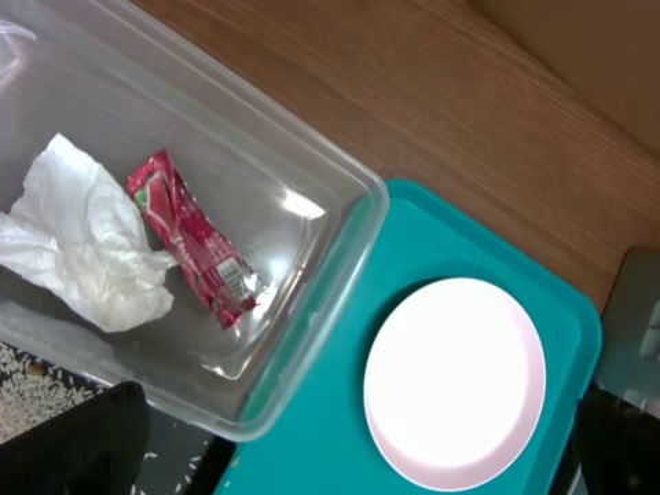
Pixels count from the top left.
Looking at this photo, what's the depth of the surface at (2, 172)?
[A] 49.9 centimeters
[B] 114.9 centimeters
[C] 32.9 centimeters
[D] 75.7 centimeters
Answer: C
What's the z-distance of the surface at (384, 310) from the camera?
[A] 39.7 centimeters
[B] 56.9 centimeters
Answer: A
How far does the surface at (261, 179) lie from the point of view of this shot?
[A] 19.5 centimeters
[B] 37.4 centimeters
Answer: B
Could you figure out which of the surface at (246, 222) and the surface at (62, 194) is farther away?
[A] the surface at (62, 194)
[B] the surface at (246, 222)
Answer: B
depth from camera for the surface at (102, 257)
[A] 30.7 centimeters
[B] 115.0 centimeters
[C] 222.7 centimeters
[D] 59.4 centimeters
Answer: A
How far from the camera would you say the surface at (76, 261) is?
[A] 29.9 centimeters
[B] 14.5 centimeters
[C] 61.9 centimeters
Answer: A
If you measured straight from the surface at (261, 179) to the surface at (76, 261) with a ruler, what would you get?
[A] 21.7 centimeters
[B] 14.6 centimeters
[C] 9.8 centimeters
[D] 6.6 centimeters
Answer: B
